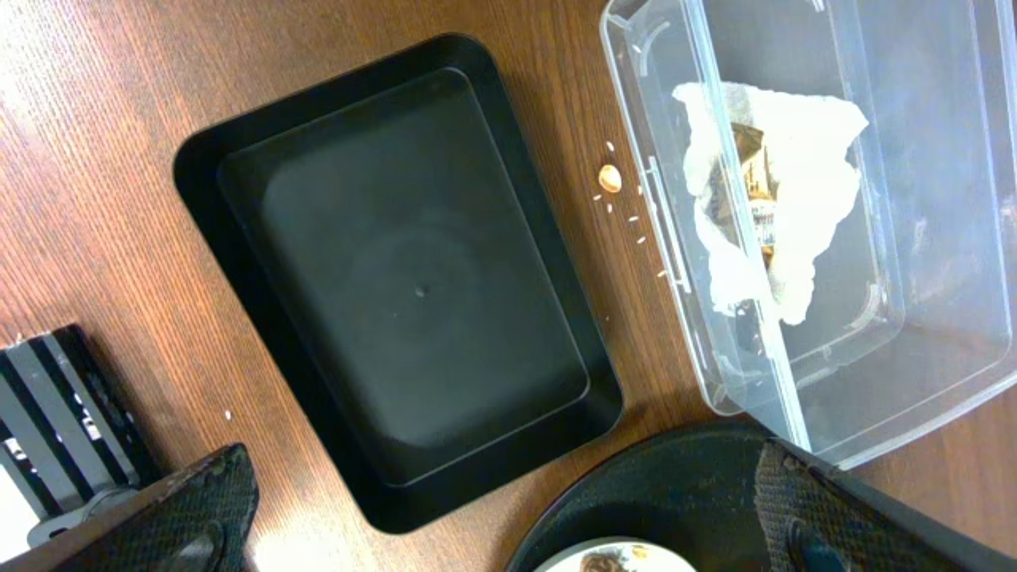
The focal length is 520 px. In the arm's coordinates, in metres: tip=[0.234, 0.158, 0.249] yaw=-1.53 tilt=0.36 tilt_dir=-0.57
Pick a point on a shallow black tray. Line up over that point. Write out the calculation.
Shallow black tray: at (361, 191)
Going straight down, the gripper lands at: (425, 276)
Error right in the picture ≈ -0.040 m
Error up in the picture ≈ 0.056 m
Picture right, in the arm's axes = (cos(yaw), sin(yaw)) = (cos(-1.53), sin(-1.53)) = (0.041, -0.999)
Picture up, in the arm's axes = (-sin(yaw), cos(yaw)) = (0.999, 0.041)
Move = error right × picture right + error up × picture up = -0.040 × (0.041, -0.999) + 0.056 × (0.999, 0.041) = (0.054, 0.042) m
Target = tip + move = (0.234, 0.158) + (0.054, 0.042) = (0.288, 0.200) m
Length of the move = √(0.054² + 0.042²) = 0.068 m
Already lined up (within 0.02 m)? 0.068 ≥ 0.02, so no
